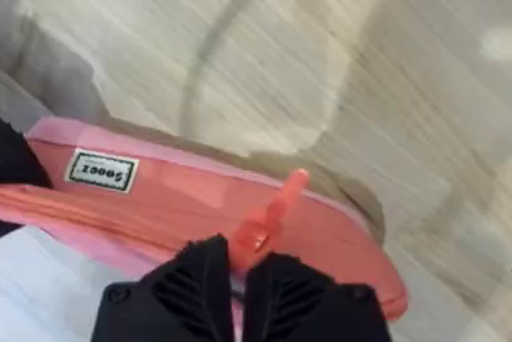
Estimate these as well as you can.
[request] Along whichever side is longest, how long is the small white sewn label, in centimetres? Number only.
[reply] 3.7
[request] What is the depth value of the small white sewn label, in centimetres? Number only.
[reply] 25.6
